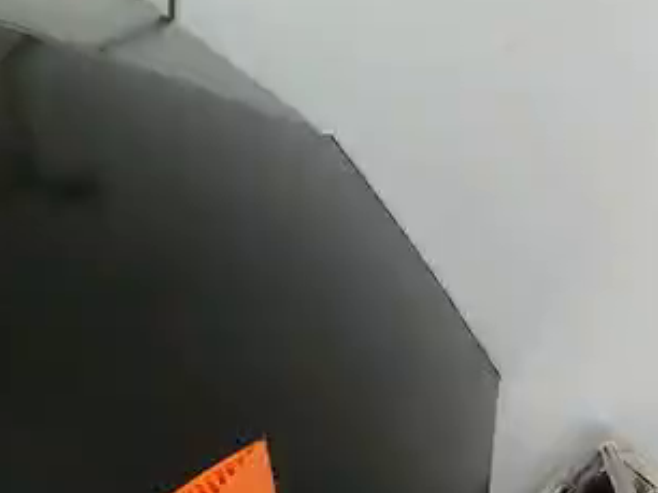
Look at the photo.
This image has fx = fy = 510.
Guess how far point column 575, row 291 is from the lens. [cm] Looks like 77.4 centimeters.
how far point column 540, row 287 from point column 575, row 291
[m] 0.057 meters or so.
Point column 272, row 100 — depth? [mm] It's about 801 millimeters away.
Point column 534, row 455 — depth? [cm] Point column 534, row 455 sits about 80.9 centimeters away.
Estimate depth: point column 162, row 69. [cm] Its depth is about 52.3 centimeters.
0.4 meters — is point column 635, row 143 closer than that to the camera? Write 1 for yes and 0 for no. 0
